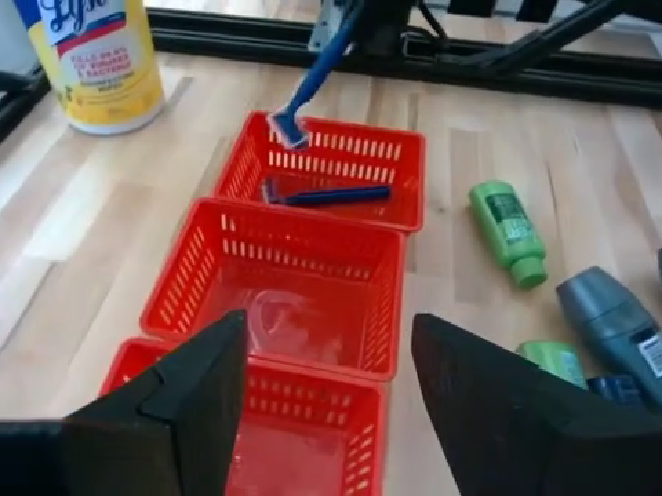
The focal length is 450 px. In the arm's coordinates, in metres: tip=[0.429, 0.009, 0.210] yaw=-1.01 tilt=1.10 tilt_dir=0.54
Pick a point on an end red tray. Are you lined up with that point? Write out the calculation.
End red tray: at (331, 174)
Where the gripper would land if it went straight down: below the picture
Offset right in the picture ≈ 0.032 m
Offset up in the picture ≈ 0.281 m
Picture right, in the arm's axes = (cos(yaw), sin(yaw)) = (cos(-1.01), sin(-1.01)) = (0.532, -0.847)
Picture up, in the arm's axes = (-sin(yaw), cos(yaw)) = (0.847, 0.532)
Move = offset right * picture right + offset up * picture up = 0.032 * (0.532, -0.847) + 0.281 * (0.847, 0.532) = (0.255, 0.122) m
Goal = tip + move = (0.429, 0.009) + (0.255, 0.122) = (0.684, 0.131) m
Length of the move = sqrt(0.255^2 + 0.122^2) = 0.283 m
Lined up (within 0.02 m)? 0.283 >= 0.02, so no
